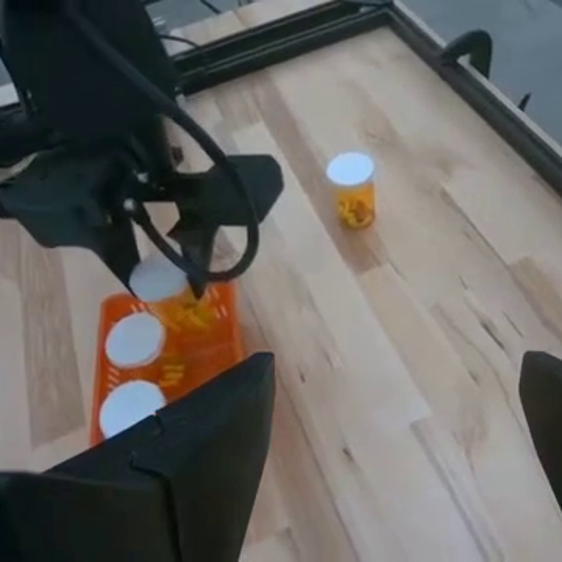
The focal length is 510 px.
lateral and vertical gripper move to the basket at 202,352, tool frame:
left 0.14 m; down 0.15 m
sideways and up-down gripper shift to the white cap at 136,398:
left 0.16 m; down 0.15 m
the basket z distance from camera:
0.43 m
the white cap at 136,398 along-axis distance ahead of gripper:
0.21 m
